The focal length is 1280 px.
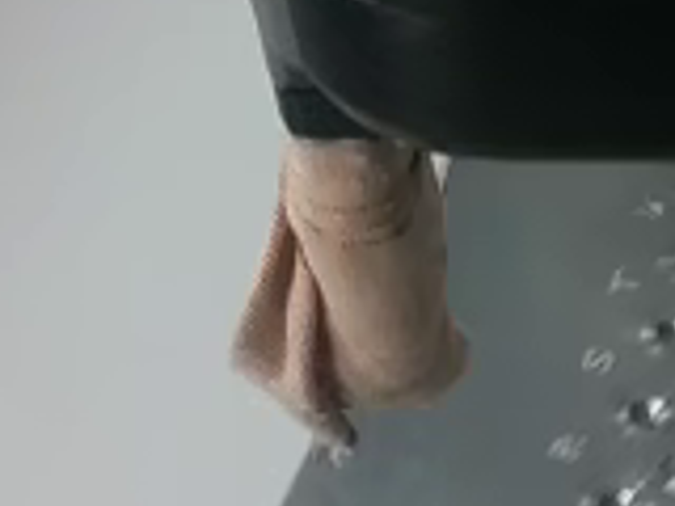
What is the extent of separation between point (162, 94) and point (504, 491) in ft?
0.473

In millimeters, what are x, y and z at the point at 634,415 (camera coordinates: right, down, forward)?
(57, 32, 243)

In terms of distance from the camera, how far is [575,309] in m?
0.260

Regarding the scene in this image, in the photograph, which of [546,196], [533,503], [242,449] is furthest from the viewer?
[546,196]

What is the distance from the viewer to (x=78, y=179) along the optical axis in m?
0.316

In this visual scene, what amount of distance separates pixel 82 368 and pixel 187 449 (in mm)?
33

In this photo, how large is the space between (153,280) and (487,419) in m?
0.085

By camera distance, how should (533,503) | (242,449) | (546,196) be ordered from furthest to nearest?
(546,196) → (242,449) → (533,503)

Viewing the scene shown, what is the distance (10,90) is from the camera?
1.121 feet

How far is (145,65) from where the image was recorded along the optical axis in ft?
1.108

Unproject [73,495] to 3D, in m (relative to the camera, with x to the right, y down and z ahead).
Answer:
(-0.050, 0.047, 0.259)

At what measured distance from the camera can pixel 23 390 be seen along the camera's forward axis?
27.9 centimetres

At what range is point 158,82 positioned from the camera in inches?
13.10

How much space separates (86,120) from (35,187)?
0.90 inches

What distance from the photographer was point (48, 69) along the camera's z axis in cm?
34.4

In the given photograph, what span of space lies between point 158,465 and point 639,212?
0.368 feet

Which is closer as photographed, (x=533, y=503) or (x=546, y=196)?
(x=533, y=503)

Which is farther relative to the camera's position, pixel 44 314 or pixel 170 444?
pixel 44 314

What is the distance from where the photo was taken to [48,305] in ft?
0.961

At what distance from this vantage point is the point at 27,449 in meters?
0.269

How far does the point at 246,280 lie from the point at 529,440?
0.076m

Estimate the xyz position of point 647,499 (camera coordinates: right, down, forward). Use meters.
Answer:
(0.057, 0.046, 0.229)

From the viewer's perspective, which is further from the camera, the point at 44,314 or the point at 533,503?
the point at 44,314
